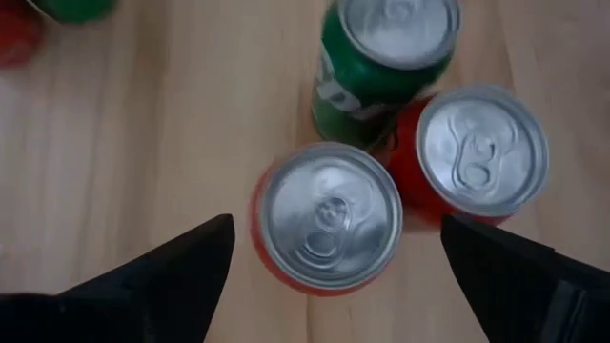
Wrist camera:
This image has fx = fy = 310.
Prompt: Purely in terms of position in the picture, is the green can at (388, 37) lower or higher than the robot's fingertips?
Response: higher

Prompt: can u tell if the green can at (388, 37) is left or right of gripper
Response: right

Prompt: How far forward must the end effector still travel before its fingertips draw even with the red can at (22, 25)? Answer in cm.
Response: 16.2

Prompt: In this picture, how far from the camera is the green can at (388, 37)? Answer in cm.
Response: 13.0

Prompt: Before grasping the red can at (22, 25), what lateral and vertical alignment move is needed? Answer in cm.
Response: 22.8 to the left, 8.3 up

